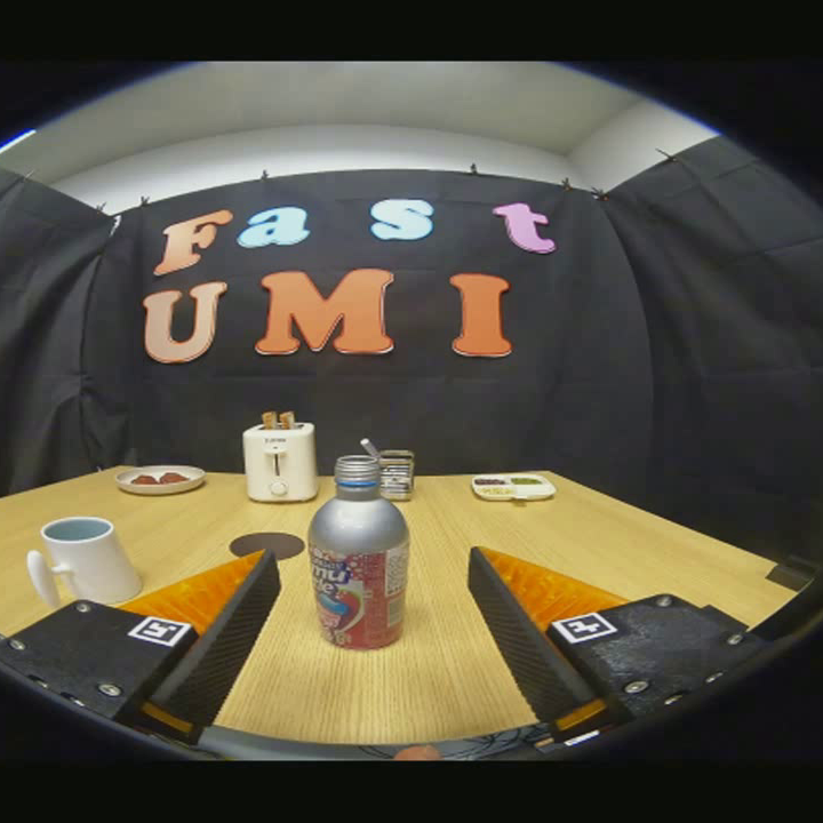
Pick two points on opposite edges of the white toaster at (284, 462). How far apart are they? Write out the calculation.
Actual size ~ 13.3 cm
Opposite edges: (246, 465), (315, 460)
Size in pixels = sqrt((315 - 246)**2 + (465 - 460)**2) = 69 px
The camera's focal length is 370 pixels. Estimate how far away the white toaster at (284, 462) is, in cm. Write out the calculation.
Distance from the camera = focal length * actual size / size in pixels = 370 * 13.3 / 69 = 71.3 cm
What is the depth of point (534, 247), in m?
0.832
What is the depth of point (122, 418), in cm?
98.1
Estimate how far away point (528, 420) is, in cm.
87.1
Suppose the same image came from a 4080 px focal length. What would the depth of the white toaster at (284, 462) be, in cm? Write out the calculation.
Distance from the camera = focal length * actual size / size in pixels = 4080 * 13.3 / 69 = 786.4 cm
